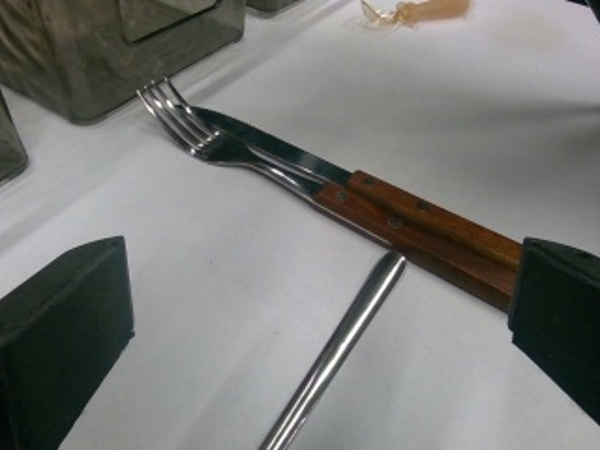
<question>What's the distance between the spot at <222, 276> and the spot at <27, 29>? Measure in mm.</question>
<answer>The segment joining the spot at <222, 276> and the spot at <27, 29> has a length of 141 mm.</answer>
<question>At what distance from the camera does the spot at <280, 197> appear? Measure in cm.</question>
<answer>Relative to the camera, the spot at <280, 197> sits at a depth of 19.3 cm.</answer>
